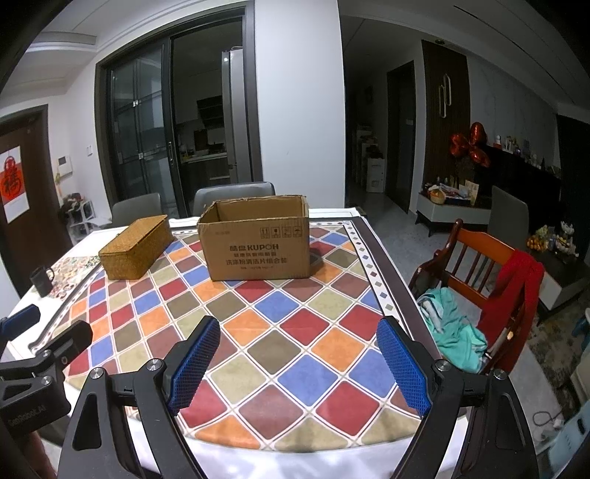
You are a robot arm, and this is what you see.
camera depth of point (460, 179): 2.07 m.
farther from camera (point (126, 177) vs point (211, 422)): Point (126, 177).
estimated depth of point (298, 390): 0.28 m.
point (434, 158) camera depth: 2.06 m.
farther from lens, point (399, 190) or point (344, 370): Point (399, 190).
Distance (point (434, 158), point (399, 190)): 0.94 m.
